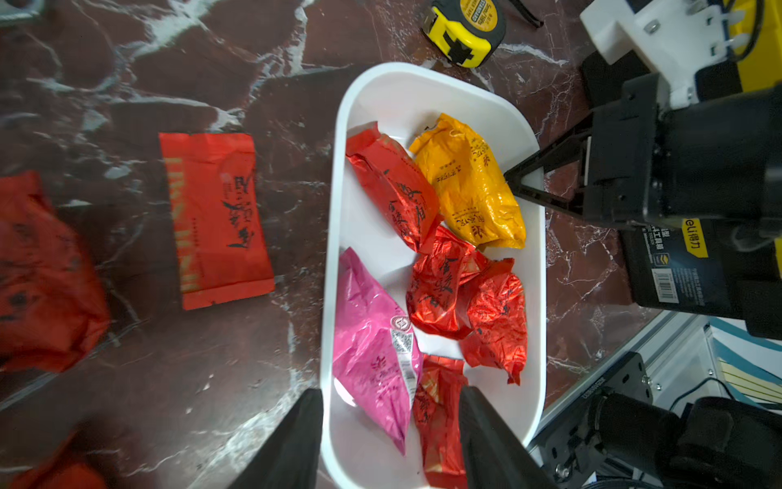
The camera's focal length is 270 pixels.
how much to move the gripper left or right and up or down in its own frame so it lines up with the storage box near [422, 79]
Go 22 millimeters right and 97 millimeters up.

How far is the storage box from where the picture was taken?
I'd estimate 183 millimeters.

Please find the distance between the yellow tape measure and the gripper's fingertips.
I'd put it at 293 millimeters.

